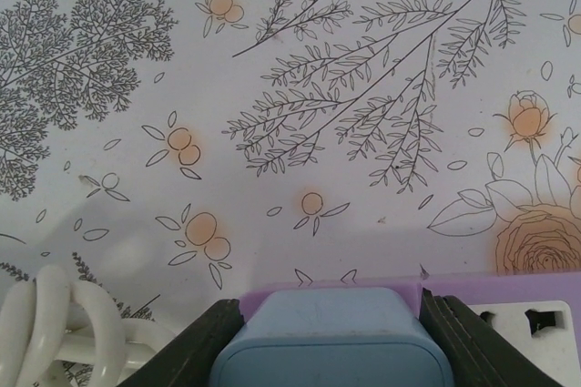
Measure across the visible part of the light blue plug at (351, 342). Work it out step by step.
Physical span ≈ 3.7 cm
Edges: (229, 342), (434, 342)
Apparent span = 434 − 229 = 205 px
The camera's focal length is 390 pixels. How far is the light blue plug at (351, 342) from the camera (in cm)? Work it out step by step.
Depth = focal length × physical span ÷ apparent span = 390 × 3.7 ÷ 205 = 7.0 cm
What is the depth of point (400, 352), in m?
0.068
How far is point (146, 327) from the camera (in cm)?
12.2
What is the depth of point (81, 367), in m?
0.138
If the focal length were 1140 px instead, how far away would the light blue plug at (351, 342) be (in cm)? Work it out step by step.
Depth = focal length × physical span ÷ apparent span = 1140 × 3.7 ÷ 205 = 20.6 cm
